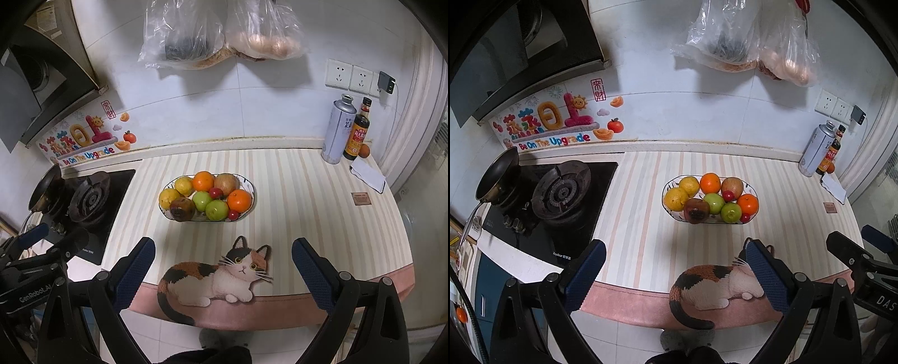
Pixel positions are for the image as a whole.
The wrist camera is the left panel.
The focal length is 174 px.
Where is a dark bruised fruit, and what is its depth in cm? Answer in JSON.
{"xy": [182, 208], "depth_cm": 40.7}
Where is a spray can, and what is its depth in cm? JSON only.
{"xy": [337, 131], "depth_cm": 42.1}
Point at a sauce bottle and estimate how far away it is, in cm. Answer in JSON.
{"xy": [358, 131], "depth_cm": 42.1}
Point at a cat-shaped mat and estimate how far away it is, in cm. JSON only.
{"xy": [215, 275], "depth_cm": 37.2}
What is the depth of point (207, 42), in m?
0.272
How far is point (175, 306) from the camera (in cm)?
33.2
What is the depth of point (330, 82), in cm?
36.7
